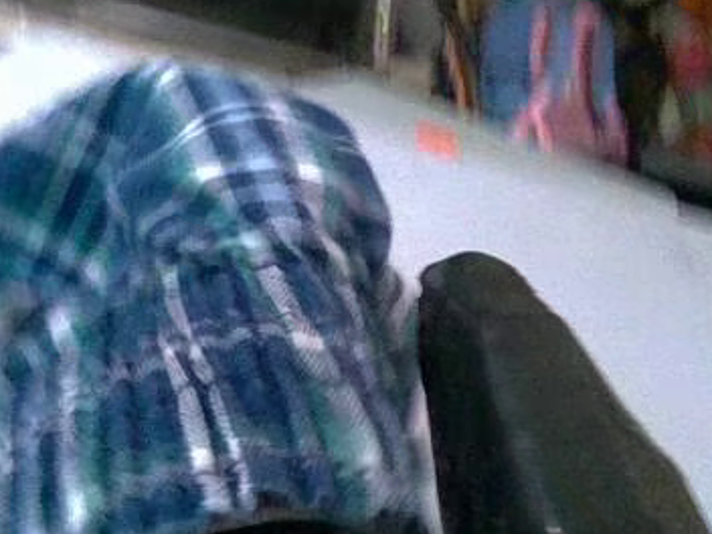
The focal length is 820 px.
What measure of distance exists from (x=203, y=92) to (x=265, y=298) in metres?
0.050

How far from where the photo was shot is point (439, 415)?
78 mm

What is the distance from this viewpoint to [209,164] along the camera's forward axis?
10.0 cm

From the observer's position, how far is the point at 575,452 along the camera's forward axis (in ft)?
0.209

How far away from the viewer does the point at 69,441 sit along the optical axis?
0.069 m

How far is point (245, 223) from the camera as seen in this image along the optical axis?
84 mm

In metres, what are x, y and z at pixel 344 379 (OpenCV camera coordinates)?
(-0.001, 0.010, 0.071)

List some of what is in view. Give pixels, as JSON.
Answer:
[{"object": "plaid cloth", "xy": [61, 312]}]

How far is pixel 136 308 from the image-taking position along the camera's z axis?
0.077 meters

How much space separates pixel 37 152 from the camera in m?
0.126

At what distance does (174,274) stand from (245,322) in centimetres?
1.1

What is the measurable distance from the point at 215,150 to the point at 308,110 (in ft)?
0.062

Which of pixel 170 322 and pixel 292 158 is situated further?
pixel 292 158

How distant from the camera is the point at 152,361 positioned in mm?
71

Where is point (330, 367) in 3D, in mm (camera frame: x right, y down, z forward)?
(-2, 9, 71)

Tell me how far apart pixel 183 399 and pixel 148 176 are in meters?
0.047
